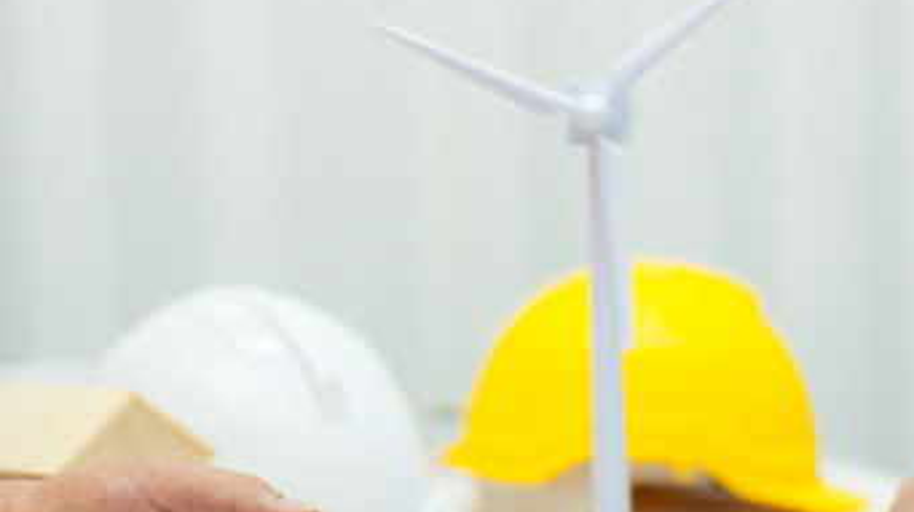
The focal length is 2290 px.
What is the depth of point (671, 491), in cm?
154.0
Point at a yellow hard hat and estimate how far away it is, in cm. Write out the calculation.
Position in the image: (668, 390)
Edge pixels: (486, 373), (808, 411)
Size in the image = sqrt((808 - 486)**2 + (411 - 373)**2) = 324 px
Actual size ~ 20.5 cm
Depth = focal length * actual size / size in the image = 2290 * 20.5 / 324 = 144.9 cm
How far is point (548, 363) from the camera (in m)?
1.447
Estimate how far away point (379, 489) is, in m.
1.292
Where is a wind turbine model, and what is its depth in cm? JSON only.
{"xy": [604, 239], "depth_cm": 108.0}
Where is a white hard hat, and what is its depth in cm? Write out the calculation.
Position in the image: (282, 400)
Edge pixels: (146, 317), (424, 491)
Size in the image = sqrt((424 - 146)**2 + (491 - 317)**2) = 328 px
Actual size ~ 18.5 cm
Depth = focal length * actual size / size in the image = 2290 * 18.5 / 328 = 129.2 cm
